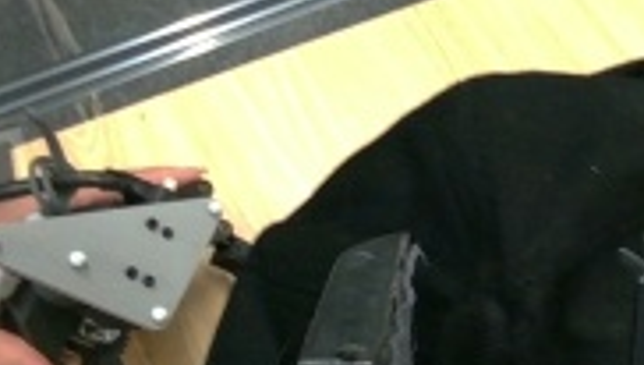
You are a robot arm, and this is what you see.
**Question:** Find the distance between pixel column 37, row 334 and pixel column 153, row 324.
A) 6.6 in B) 2.3 in C) 3.9 in
**Answer:** B)

**Question:** Okay, how far behind pixel column 153, row 324 does pixel column 603, row 15 sit?
A) 5.9 in B) 8.7 in
**Answer:** B)

**Question:** What distance separates pixel column 277, row 253 from the camera?
A) 35.2 in B) 8.1 in C) 21.5 in D) 13.2 in
**Answer:** B)

**Question:** Which is the far one, pixel column 578, row 161 or pixel column 40, row 292?
A) pixel column 578, row 161 B) pixel column 40, row 292
**Answer:** B)

**Question:** For the log: distance between pixel column 40, row 292 and pixel column 603, row 15?
A) 15.5 in B) 7.4 in C) 32.5 in
**Answer:** A)

**Question:** Q: distance between pixel column 578, row 161 and pixel column 578, row 37?
A) 15.8 in B) 4.2 in C) 8.1 in
**Answer:** A)

**Question:** Quick one: depth of pixel column 578, row 37?
A) 20.0 in B) 29.6 in C) 43.8 in
**Answer:** A)

**Question:** I want to know how far pixel column 37, row 334 is from the camera.
A) 19.0 in B) 12.8 in C) 8.6 in
**Answer:** B)

